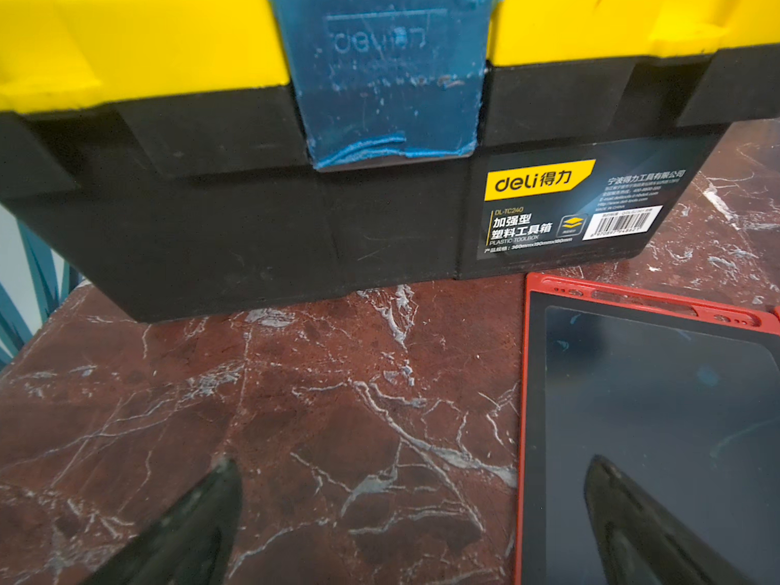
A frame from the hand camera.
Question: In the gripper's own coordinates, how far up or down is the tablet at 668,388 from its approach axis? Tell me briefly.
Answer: You'd move 42 mm down.

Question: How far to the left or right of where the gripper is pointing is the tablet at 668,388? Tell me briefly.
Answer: Looks like 133 mm right.

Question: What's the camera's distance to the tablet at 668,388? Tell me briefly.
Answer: That's 179 mm.

